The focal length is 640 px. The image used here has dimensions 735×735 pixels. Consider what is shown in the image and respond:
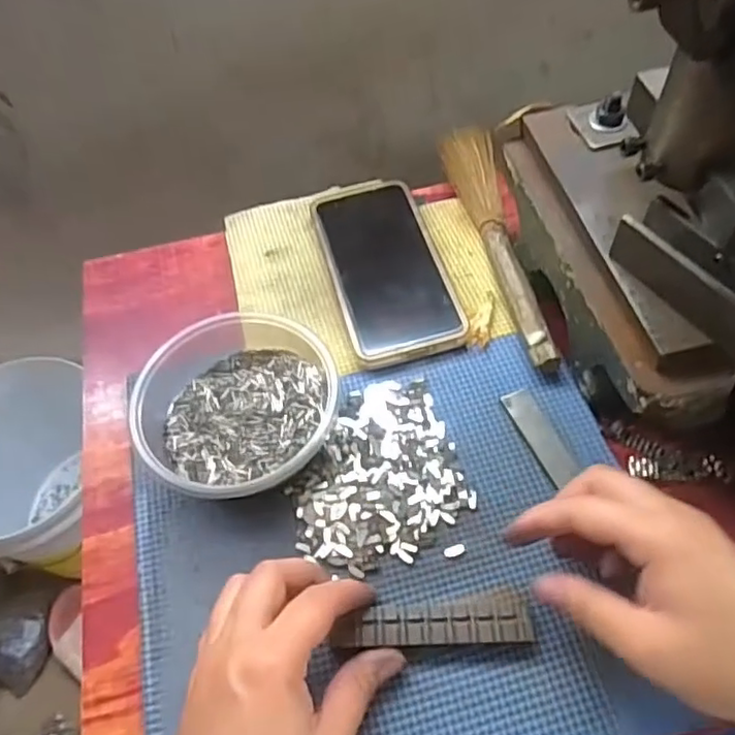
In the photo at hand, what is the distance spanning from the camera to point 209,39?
0.551 meters

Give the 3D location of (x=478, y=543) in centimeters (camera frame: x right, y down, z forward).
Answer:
(6.0, 9.5, 34.2)

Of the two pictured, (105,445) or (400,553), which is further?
(105,445)

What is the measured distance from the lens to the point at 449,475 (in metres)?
0.360

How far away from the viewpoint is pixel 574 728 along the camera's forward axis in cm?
29.8

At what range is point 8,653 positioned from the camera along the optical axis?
0.925m

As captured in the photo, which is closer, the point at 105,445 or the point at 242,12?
the point at 105,445

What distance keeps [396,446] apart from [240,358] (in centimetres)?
11.4

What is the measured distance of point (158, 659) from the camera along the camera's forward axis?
1.068 feet

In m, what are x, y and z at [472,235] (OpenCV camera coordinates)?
(0.077, -0.097, 0.470)

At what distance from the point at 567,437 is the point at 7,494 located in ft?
2.798

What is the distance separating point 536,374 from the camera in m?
0.396

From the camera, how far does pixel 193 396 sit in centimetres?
38.5

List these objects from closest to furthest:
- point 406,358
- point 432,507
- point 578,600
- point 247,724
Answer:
point 247,724, point 578,600, point 432,507, point 406,358

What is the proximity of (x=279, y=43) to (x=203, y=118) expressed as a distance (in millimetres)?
106

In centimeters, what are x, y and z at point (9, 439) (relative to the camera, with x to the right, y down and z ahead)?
(-52.1, 10.5, 92.7)

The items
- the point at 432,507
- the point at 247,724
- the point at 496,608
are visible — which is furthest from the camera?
the point at 432,507

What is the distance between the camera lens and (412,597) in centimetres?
32.9

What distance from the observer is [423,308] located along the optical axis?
0.421 m

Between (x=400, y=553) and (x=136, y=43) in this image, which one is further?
(x=136, y=43)

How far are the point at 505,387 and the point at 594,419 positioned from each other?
55 mm

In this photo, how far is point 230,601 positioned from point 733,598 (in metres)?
0.213

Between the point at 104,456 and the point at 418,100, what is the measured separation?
16.76 inches
